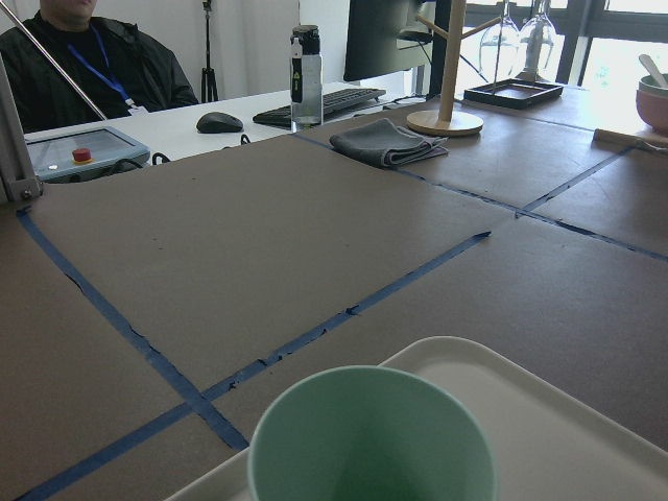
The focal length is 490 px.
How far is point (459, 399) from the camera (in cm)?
28.3
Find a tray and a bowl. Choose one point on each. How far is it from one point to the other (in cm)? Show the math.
Tray: pixel (514, 93), depth ≈ 102.1 cm
Bowl: pixel (358, 432), depth ≈ 19.2 cm
Offset across the image ≈ 54.9 cm
Depth offset = 102.1 - 19.2 = 82.9 cm
Total distance = √(offset across the image² + depth offset²) = √(54.9² + 82.9²) = 99.4 cm
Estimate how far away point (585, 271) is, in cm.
41.5
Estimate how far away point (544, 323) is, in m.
0.351
